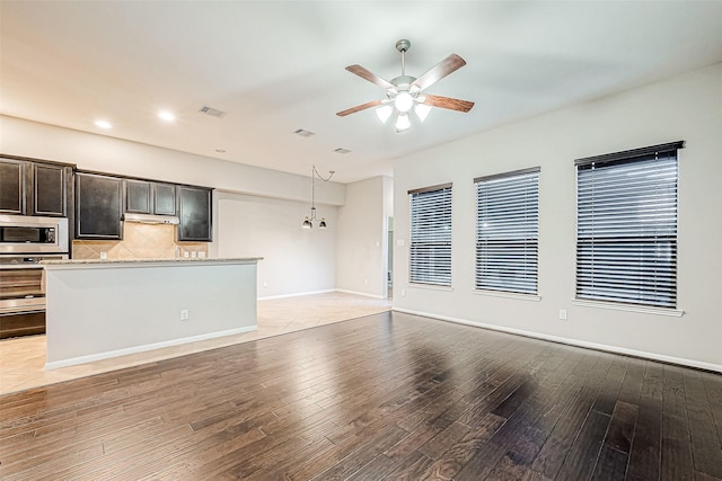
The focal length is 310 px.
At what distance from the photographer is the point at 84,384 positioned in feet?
9.37

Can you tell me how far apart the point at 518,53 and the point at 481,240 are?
2768mm

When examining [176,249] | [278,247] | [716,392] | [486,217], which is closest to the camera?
[716,392]

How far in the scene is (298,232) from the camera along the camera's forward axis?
27.2 ft

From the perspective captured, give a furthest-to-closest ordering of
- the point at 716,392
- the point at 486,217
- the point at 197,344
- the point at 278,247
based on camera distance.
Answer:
the point at 278,247 > the point at 486,217 > the point at 197,344 > the point at 716,392

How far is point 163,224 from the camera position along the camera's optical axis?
5.95m

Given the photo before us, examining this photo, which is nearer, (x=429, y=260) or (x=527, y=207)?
(x=527, y=207)

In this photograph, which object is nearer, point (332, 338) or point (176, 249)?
point (332, 338)

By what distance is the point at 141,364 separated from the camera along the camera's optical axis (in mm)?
3332

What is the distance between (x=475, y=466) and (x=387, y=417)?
2.28 ft

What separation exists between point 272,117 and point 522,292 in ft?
14.4

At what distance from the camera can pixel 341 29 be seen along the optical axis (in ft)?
8.64

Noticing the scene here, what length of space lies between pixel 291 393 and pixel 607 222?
4.12 meters

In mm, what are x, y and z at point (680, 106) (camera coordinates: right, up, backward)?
(3466, 1455, -3367)

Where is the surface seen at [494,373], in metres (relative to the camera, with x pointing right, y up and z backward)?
(1.35, -1.35, -3.14)

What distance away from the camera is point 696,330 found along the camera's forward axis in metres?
3.24

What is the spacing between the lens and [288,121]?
451cm

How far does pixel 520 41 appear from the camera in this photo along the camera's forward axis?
109 inches

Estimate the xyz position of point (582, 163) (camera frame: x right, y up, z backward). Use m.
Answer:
(2.84, 0.98, -3.98)

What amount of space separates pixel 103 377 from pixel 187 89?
320 centimetres

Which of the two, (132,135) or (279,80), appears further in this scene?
(132,135)

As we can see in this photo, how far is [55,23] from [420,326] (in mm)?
5305

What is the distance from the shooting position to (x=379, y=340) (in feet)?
13.8
